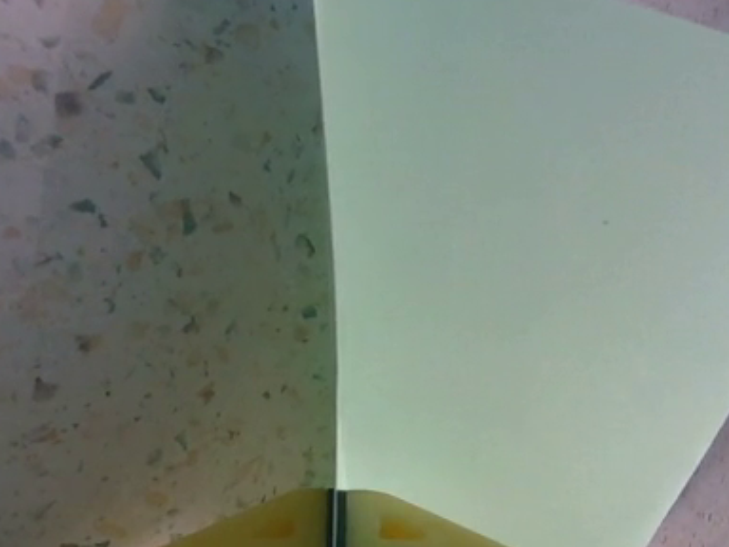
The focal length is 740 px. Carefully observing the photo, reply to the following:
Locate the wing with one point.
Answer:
(576, 242)

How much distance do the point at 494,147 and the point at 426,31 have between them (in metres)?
0.017

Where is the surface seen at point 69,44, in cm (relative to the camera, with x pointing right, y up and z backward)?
(-3.3, 2.5, -8.0)

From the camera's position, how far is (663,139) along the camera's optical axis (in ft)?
0.315

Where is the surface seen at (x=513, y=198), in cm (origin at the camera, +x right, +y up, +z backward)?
(1.9, 1.0, -9.8)

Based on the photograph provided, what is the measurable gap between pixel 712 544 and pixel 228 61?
11.91 inches

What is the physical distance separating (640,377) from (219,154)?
67 mm

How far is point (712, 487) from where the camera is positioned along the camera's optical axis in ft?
0.972

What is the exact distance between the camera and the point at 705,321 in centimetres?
10.5

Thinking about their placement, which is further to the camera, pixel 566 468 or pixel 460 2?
pixel 566 468

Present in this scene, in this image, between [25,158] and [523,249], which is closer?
[25,158]

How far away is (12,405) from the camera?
0.082m

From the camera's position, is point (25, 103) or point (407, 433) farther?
point (407, 433)

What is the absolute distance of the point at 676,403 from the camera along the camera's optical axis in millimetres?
109

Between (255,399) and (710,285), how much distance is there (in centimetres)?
6.6

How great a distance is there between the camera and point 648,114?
9.5 cm

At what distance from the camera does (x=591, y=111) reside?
0.310ft

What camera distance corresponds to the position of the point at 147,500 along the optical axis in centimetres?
9.8
